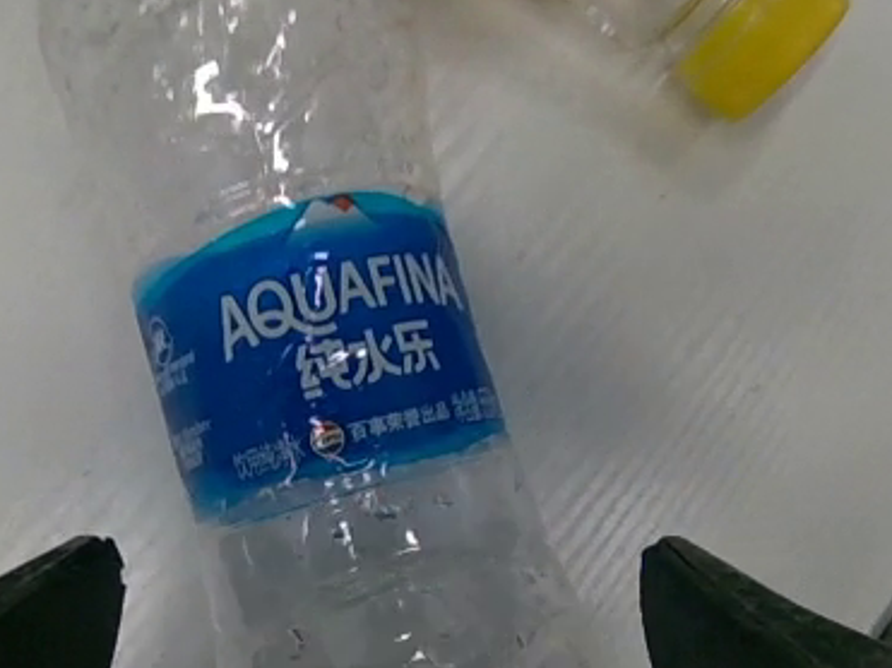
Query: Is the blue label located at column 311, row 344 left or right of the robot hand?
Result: Left
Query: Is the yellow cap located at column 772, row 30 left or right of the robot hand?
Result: Right
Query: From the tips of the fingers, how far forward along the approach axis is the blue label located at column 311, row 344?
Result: About 20 mm
